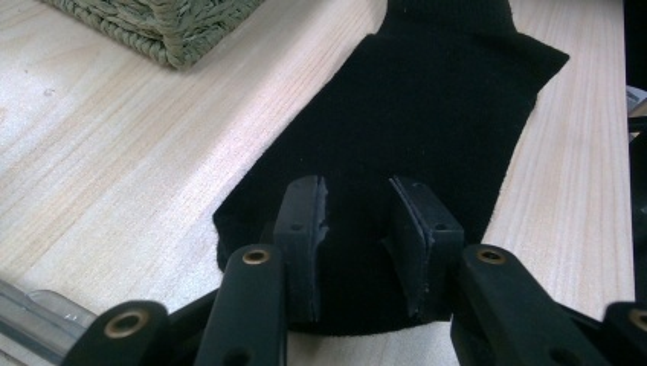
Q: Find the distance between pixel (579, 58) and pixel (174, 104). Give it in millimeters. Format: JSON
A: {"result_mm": 232}
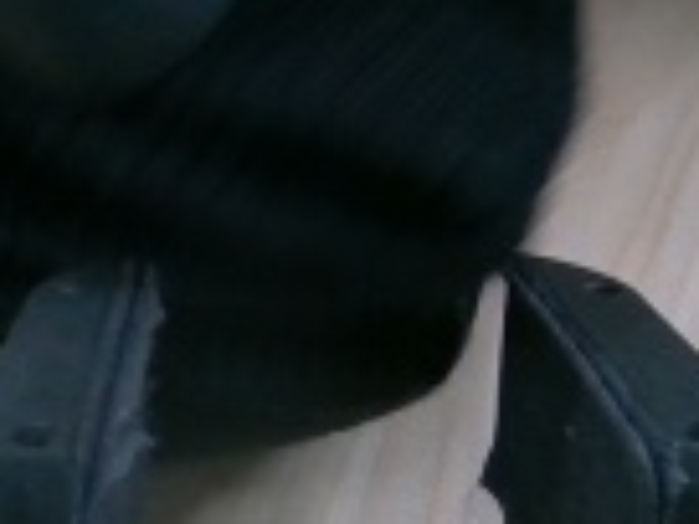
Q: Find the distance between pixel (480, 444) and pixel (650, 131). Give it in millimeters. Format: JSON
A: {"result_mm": 64}
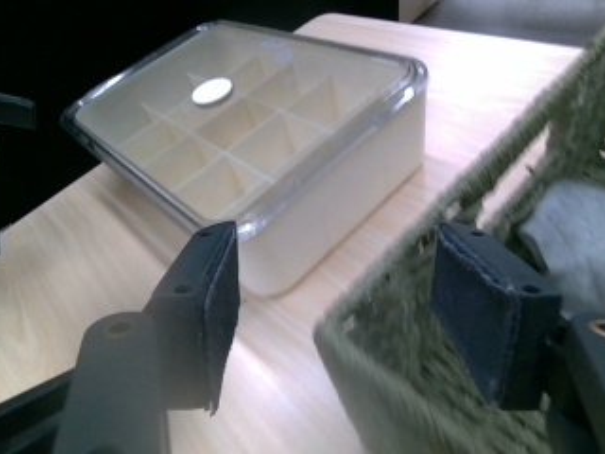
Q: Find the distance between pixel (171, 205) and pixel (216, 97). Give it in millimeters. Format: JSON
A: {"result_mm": 116}
